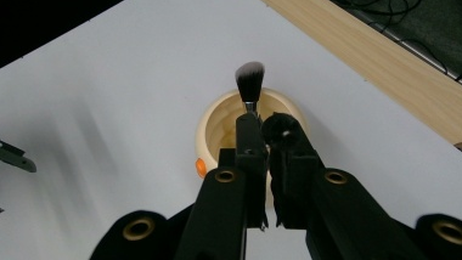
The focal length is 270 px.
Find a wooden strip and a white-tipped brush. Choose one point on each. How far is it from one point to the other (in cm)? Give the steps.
Wooden strip: pixel (445, 105), depth: about 34.5 cm
White-tipped brush: pixel (249, 73), depth: about 22.3 cm
Difference across the image: about 26.4 cm
Depth difference = 34.5 - 22.3 = 12.2 cm
Straight-line distance = sqrt(difference across the image^2 + depth difference^2) = sqrt(26.4^2 + 12.2^2) = 29.1 cm
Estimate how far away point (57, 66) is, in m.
0.43
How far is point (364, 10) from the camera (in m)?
1.41
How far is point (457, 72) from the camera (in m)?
1.17
